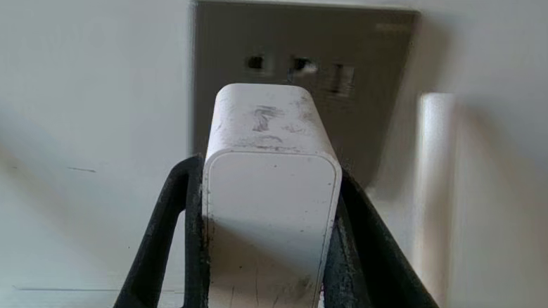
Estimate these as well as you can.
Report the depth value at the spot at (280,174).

The spot at (280,174) sits about 3.8 in away.

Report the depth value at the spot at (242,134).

The spot at (242,134) sits about 3.9 in away.

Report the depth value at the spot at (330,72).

The spot at (330,72) sits about 7.5 in away.

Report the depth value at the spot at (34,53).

The spot at (34,53) sits about 7.1 in away.

